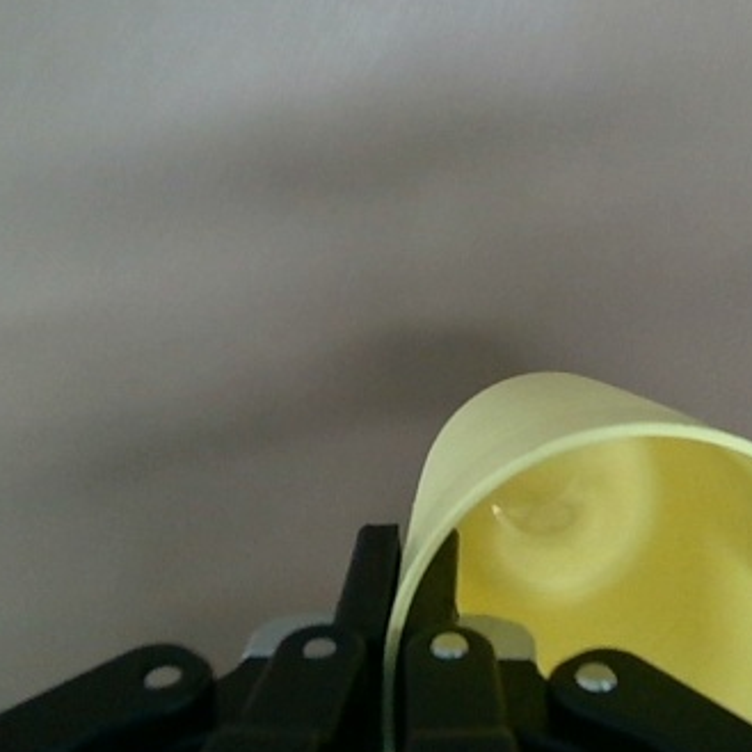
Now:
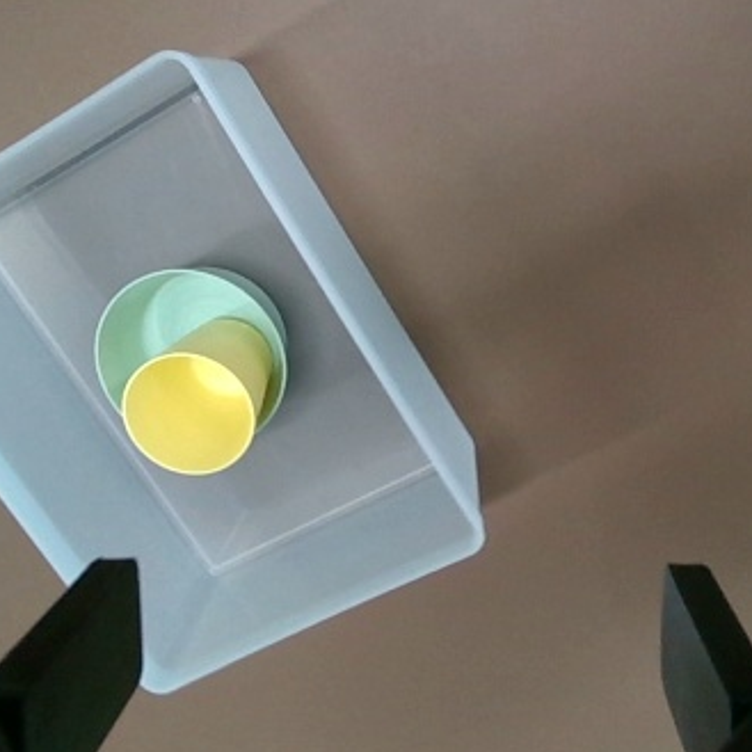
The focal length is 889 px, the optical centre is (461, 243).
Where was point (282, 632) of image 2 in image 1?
out of view
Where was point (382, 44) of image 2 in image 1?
[59, 452]
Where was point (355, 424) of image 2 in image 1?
out of view
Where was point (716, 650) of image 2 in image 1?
on the gripper
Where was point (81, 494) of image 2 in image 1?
out of view
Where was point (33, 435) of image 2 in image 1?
out of view
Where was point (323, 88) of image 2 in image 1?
out of view
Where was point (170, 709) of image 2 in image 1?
out of view
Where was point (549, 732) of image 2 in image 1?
out of view
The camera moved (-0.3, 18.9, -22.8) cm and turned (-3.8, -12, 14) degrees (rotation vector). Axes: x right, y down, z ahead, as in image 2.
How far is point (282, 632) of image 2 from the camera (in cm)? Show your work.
Match in image 1: out of view, so can't triangulate
Estimated depth ~ 53.1 cm
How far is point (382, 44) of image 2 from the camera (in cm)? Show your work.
Match in image 1: (59, 452)
Lens distortion: small
Corrected for the turn = (59, 452) rotated by (3.8, 12, -14) degrees = (319, 442)
Parallax in y = 442 - 44 = 398 px
Pixels from centre = 442 - 243 = 199 px
Depth = (focal length * move down - pixels from centre * move ahead) / parallax = (889 * 18.9 - 199 * (-22.8)) / 398 = (16802.1 - (-4537.2)) / 398 = 21339.3 / 398 = 53.6 cm
